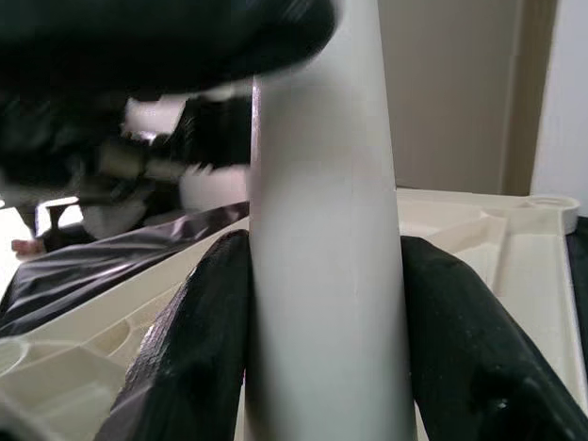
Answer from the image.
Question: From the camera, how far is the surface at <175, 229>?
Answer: Somewhere near 23.6 inches.

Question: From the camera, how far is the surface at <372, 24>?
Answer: Somewhere near 3.5 inches.

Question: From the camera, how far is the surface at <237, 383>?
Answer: Somewhere near 2.8 inches.

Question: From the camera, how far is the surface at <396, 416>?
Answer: Somewhere near 2.9 inches.

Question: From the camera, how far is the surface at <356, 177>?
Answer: Somewhere near 3.1 inches.

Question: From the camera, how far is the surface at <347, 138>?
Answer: Somewhere near 3.1 inches.

